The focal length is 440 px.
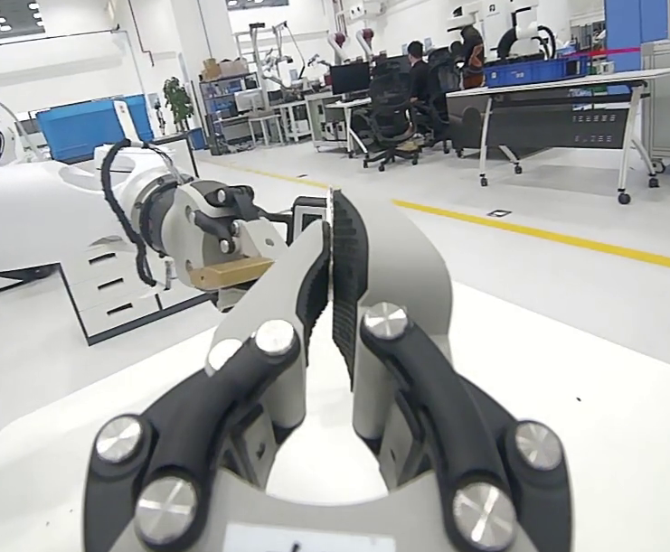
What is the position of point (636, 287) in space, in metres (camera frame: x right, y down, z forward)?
(1.216, 0.043, 1.772)

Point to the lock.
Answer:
(231, 275)

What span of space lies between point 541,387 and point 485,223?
2.404 m

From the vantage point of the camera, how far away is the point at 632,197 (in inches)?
100.83

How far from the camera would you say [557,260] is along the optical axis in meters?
2.098

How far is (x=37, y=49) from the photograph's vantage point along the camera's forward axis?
541.4cm

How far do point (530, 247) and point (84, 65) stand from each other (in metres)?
6.594

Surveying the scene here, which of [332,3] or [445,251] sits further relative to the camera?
[332,3]

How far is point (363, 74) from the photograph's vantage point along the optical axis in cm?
443.6

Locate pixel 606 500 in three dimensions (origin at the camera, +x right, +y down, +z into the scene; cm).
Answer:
(18.5, 15.2, 31.1)

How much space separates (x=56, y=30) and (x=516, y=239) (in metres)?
6.968

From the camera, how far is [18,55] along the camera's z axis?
5.323m

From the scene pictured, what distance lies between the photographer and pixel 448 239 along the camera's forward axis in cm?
254.6

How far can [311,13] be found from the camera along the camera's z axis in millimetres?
6682

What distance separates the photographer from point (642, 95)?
2.386 metres

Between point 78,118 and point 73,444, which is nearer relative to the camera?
point 73,444

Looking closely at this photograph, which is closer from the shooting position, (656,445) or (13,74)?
(656,445)

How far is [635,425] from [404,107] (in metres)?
4.348
